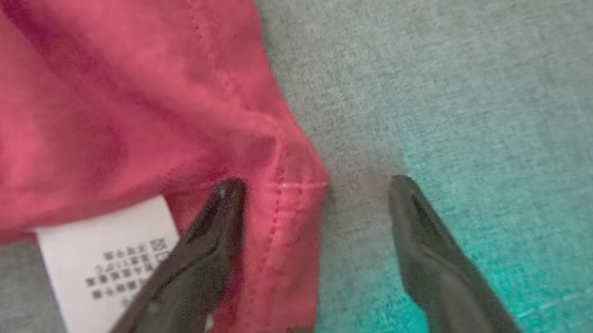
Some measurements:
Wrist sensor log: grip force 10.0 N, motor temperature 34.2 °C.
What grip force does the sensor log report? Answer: The reported grip force is 10.0 N.
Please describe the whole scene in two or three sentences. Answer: A pinkish-red cloth with visible stitching lies on the left side of the view, with a white label bearing dark printed marks near its lower edge. Two dark gripper fingers extend upward from the bottom of the image. The surface beneath is a woven-looking material that appears grey and turns teal towards the lower right.
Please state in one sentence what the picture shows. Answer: The picture shows a pinkish-red piece of fabric with a stitched edge and a white label, close to the dark fingers of a gripper.
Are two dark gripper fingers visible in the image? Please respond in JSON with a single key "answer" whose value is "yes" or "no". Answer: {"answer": "yes"}
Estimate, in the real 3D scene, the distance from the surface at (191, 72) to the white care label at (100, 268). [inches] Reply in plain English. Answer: Close to 2.0 inches.
